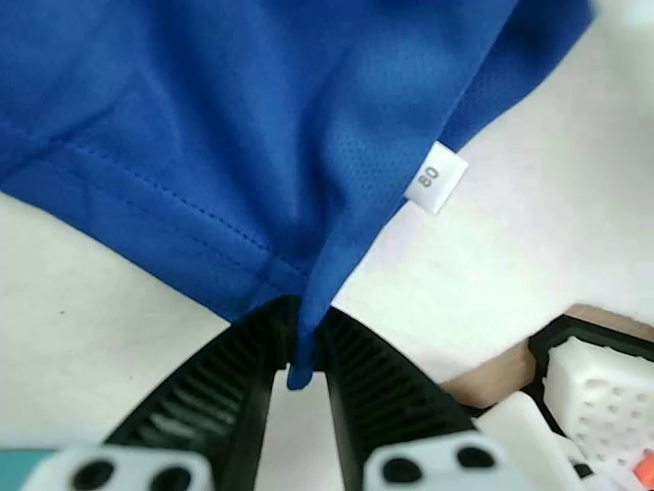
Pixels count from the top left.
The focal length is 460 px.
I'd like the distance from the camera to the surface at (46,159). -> 0.120 m
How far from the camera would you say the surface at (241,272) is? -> 0.137 m
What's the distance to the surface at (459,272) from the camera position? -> 0.148 m
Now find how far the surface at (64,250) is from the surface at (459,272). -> 0.119 m
